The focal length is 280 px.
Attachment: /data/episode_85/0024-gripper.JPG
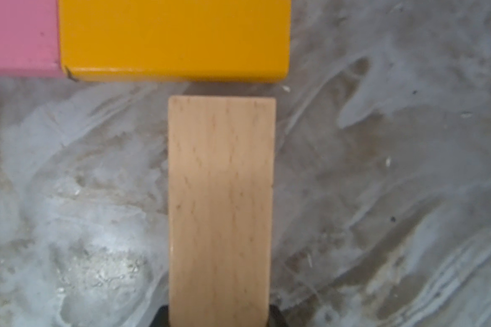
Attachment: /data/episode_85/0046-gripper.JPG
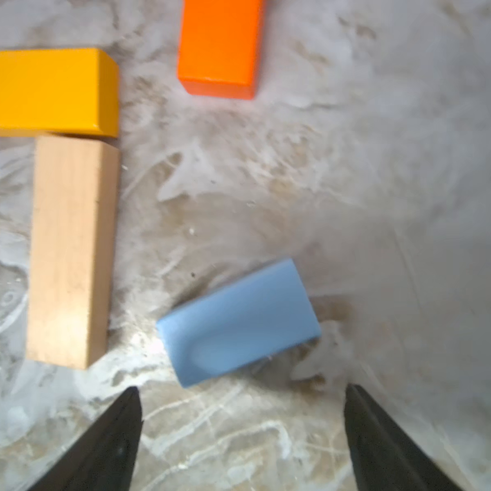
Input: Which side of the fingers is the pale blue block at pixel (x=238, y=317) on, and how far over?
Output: My estimate is 0.3 centimeters to the left.
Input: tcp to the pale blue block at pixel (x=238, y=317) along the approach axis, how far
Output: The pale blue block at pixel (x=238, y=317): 2.1 centimeters.
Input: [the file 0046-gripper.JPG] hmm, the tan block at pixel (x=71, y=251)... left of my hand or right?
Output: Left!
